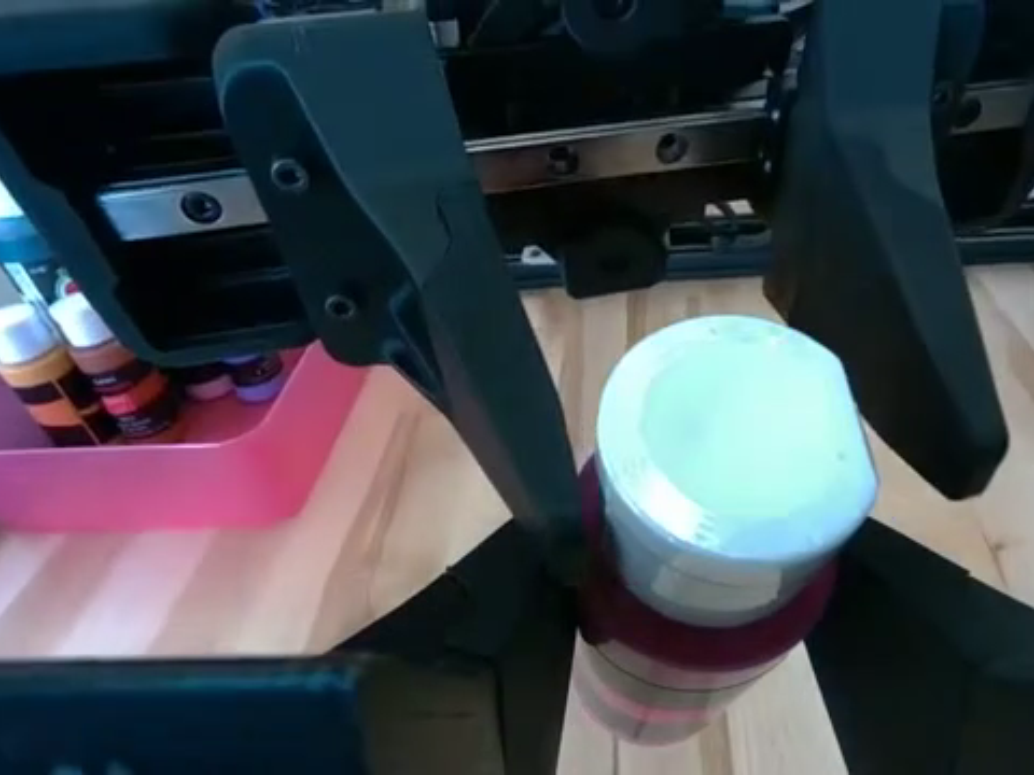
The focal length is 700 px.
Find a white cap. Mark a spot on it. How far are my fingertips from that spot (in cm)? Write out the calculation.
Where the fingertips would meet: pixel (687, 516), depth: about 11.0 cm
White cap: pixel (16, 332), depth: about 36.8 cm
Ahead = object depth - fingertip depth = 36.8 - 11.0 = 25.8 cm
Right of the fingertips: about -33.3 cm
Down from the fingertips: about -5.2 cm
Straight-line distance = sqrt(ahead^2 + right^2 + down^2) = sqrt(25.8^2 + (-33.3)^2 + (-5.2)^2) = 42.4 cm
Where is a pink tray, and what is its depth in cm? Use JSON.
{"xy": [231, 481], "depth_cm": 34.5}
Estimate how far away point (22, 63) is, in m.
0.09
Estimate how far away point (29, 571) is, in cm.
36.1
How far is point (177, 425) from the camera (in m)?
0.43
